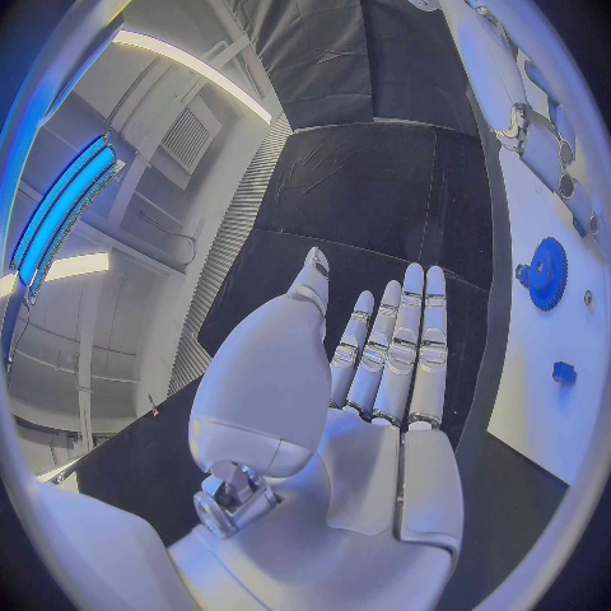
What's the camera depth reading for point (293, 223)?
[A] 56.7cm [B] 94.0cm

[B] 94.0cm

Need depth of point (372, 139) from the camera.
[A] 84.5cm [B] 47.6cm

[A] 84.5cm

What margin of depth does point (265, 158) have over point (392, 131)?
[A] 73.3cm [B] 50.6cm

[B] 50.6cm

